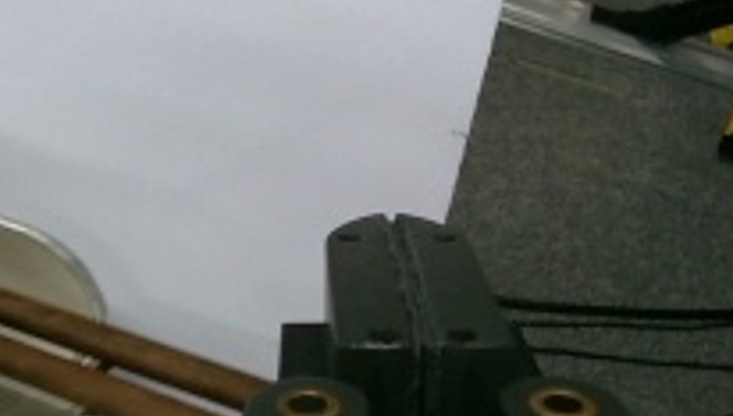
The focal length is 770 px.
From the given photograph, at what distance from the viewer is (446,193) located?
193 millimetres

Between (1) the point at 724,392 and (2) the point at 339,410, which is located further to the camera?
(1) the point at 724,392

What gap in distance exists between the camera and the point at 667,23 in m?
1.159

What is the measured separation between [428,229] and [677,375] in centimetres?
88.6

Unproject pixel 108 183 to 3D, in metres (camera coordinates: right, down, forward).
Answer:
(-0.060, -0.006, 0.177)

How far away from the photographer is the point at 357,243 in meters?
0.103

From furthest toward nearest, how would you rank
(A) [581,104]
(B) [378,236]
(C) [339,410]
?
(A) [581,104], (B) [378,236], (C) [339,410]

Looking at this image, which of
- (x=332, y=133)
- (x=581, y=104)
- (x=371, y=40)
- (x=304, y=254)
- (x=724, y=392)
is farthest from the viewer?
(x=581, y=104)

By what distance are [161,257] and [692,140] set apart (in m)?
1.069

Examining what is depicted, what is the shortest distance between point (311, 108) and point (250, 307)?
0.060 meters

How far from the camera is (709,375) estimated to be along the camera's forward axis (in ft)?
2.981

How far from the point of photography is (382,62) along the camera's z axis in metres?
0.215

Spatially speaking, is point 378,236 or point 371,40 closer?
point 378,236

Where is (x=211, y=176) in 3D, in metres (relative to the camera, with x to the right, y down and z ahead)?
(-0.037, -0.008, 0.184)

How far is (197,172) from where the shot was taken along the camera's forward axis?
7.22 inches

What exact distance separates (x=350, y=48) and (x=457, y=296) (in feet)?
0.455

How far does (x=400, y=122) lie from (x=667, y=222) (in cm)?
90.2

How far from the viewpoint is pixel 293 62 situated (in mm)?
209

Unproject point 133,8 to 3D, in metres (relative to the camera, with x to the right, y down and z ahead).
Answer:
(-0.064, -0.054, 0.209)

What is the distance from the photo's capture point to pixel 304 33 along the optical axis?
0.215 m

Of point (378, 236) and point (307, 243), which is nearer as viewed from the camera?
point (378, 236)

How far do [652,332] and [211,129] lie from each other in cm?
84.1

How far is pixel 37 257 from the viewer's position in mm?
147
